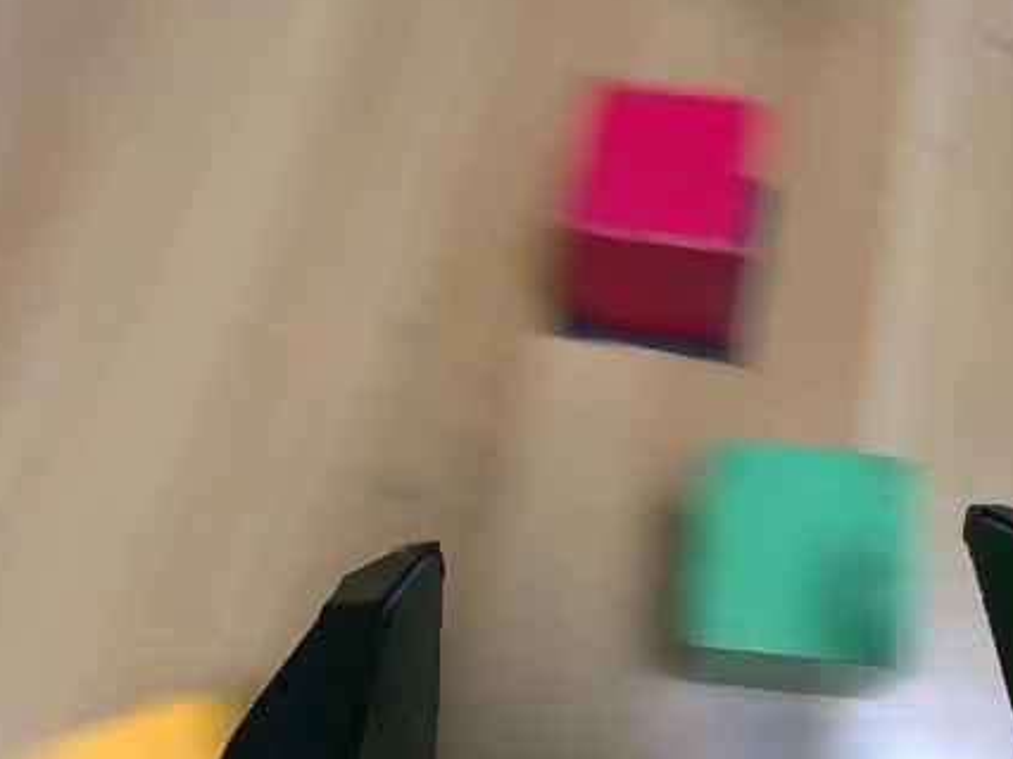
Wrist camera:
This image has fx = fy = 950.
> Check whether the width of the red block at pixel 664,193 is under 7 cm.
Yes.
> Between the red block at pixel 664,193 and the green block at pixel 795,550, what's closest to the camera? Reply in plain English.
Closer: the green block
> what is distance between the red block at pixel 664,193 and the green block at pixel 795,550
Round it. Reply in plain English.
It's about 8 cm.
